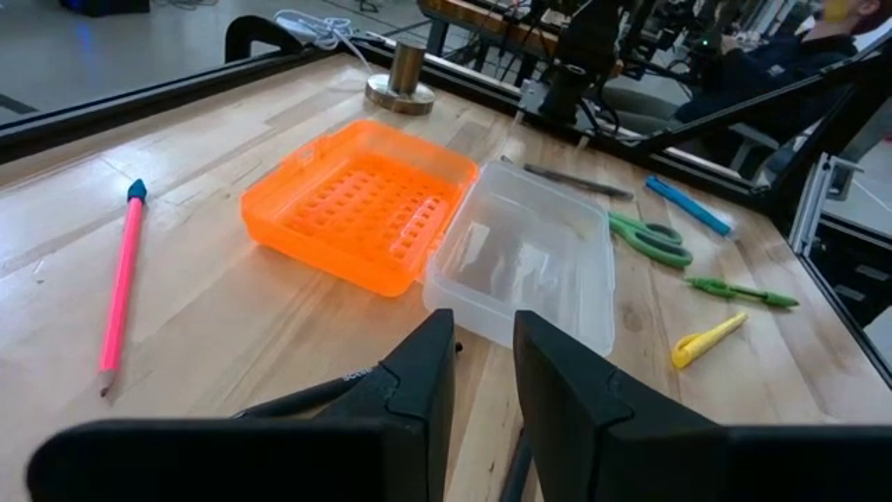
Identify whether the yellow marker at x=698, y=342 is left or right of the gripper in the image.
right
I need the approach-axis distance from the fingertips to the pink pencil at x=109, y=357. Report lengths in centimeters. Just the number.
9.2
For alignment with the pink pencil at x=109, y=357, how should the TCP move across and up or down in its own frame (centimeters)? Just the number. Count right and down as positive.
[-17.8, 6.7]
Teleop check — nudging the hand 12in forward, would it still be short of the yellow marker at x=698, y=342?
no
